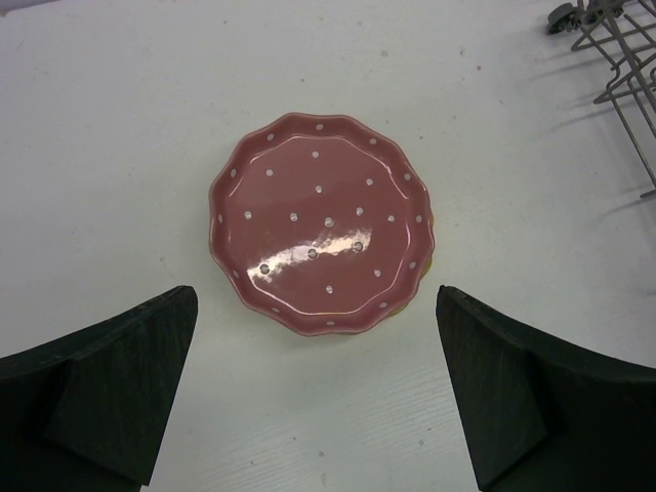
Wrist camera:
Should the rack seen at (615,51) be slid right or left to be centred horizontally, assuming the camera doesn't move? left
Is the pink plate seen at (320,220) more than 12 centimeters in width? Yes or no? yes
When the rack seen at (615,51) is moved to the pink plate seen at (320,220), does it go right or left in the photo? left
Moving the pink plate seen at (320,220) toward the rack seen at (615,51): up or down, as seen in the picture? up
